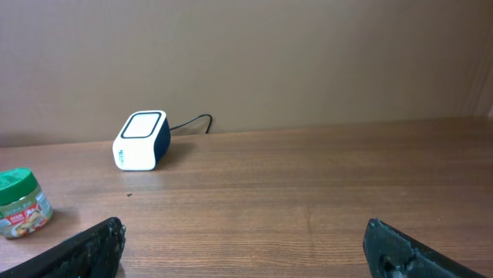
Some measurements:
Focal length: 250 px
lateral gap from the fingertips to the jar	Left 31.5cm.
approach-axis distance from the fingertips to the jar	20.7cm.
